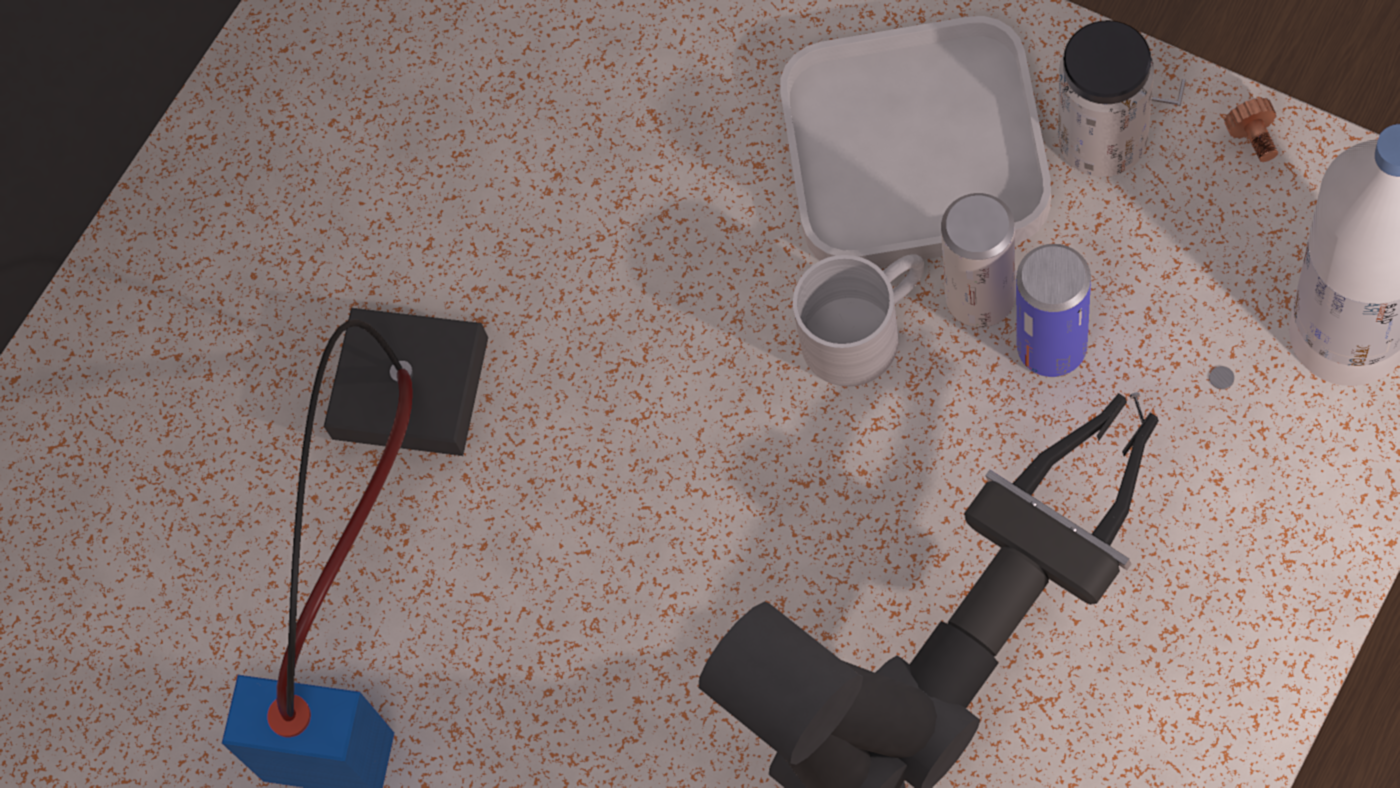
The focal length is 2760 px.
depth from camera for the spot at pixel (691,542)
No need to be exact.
The depth is 2.1 m.
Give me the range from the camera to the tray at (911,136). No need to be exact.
2.2 m, roughly.
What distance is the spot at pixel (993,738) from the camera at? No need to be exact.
It's about 2.0 m away.
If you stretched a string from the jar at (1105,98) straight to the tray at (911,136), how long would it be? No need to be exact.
Somewhere around 0.2 m.
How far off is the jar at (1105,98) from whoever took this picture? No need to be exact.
Somewhere near 2.0 m.
